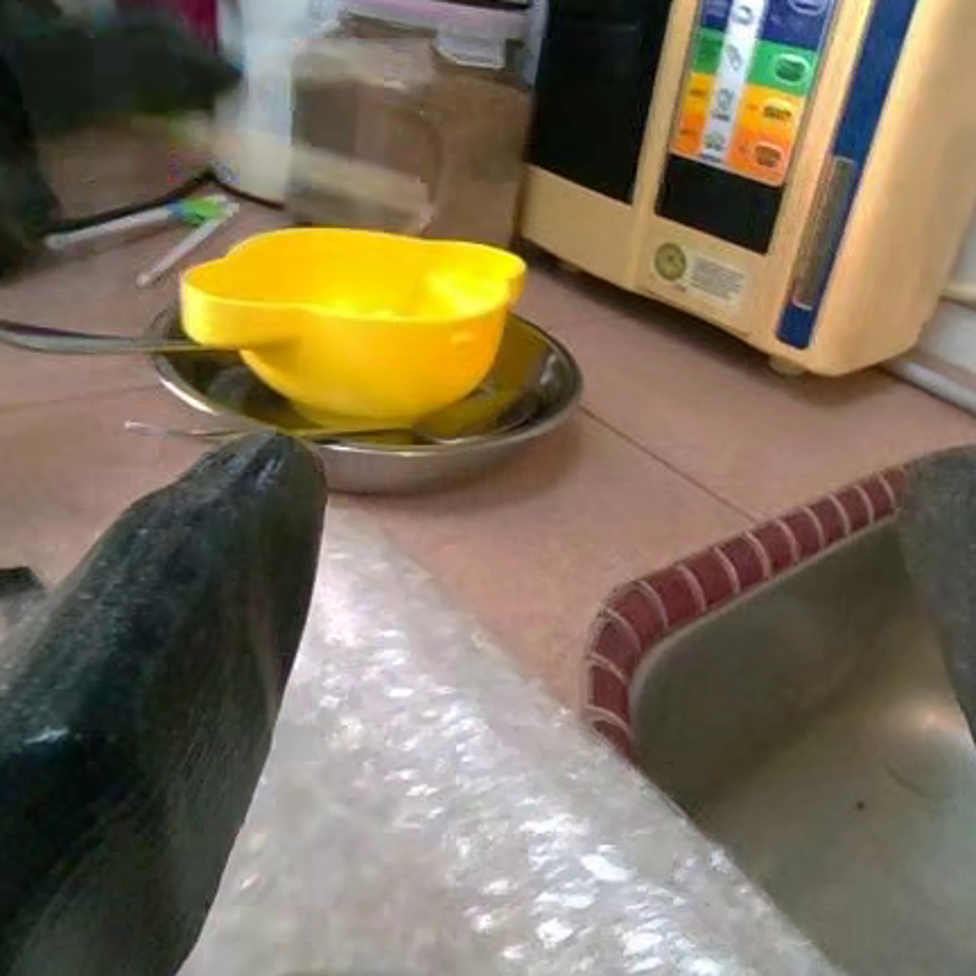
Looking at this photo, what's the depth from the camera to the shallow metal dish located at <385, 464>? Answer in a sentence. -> I'd estimate 30.2 cm.
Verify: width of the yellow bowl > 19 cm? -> no
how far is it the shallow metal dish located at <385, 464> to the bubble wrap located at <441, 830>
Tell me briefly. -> Looks like 15.6 cm.
